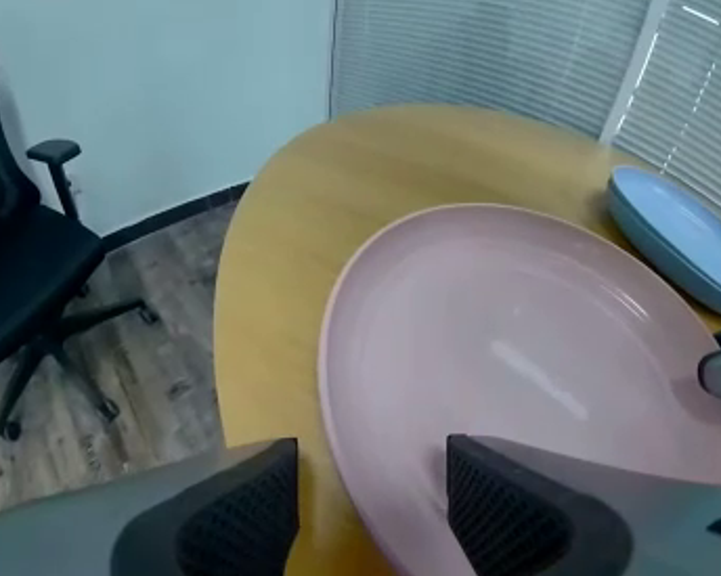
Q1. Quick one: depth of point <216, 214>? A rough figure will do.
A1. 1567 mm.

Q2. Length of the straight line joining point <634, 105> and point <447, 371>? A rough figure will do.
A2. 966 mm.

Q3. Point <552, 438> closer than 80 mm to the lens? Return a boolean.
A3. False

